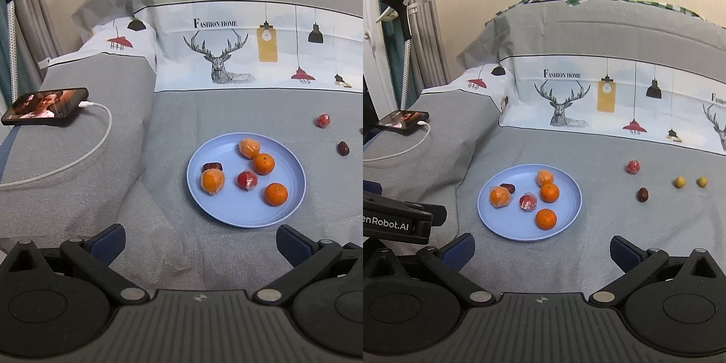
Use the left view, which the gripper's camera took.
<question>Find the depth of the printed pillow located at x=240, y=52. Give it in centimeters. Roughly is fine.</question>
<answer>61 cm</answer>
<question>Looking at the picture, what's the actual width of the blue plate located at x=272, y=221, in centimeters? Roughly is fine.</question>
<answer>20 cm</answer>
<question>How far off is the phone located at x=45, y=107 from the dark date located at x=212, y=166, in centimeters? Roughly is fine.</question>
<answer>28 cm</answer>
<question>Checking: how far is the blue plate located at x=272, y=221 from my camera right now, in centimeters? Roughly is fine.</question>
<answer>33 cm</answer>
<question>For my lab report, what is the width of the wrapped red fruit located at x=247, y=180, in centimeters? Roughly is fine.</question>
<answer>3 cm</answer>
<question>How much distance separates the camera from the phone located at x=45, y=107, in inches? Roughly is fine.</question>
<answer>11 in</answer>
